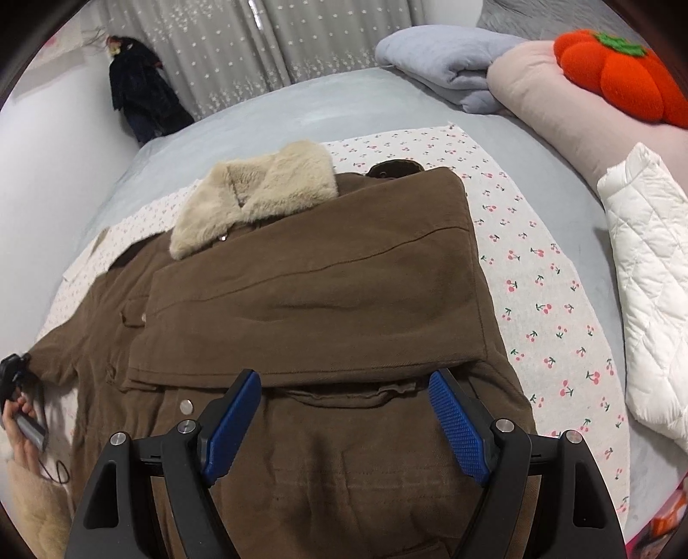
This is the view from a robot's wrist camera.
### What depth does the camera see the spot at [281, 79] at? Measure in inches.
It's roughly 60.7 inches from the lens.

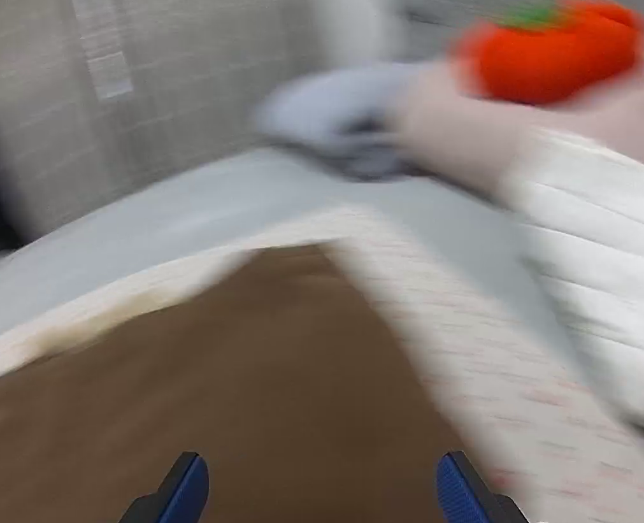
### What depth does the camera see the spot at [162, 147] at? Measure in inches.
It's roughly 86.4 inches from the lens.

